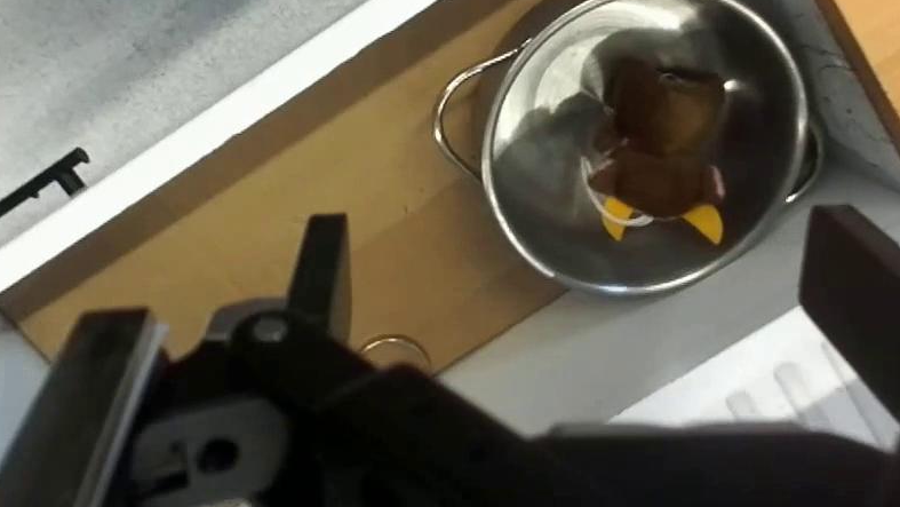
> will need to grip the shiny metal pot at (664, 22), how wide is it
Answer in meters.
0.119
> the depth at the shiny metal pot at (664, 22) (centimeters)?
31.8
